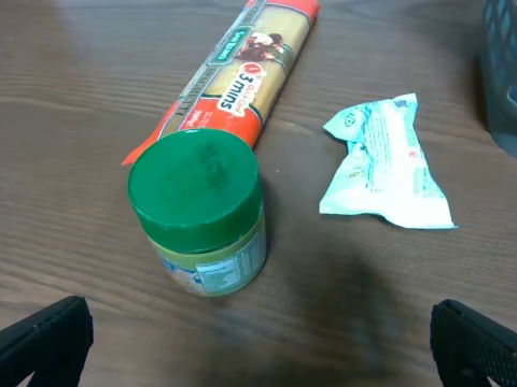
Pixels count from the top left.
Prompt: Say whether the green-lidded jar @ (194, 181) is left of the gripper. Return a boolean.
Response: true

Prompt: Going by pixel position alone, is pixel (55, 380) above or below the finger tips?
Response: below

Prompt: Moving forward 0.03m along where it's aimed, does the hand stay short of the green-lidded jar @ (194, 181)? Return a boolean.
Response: true

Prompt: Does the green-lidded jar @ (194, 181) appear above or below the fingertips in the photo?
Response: above

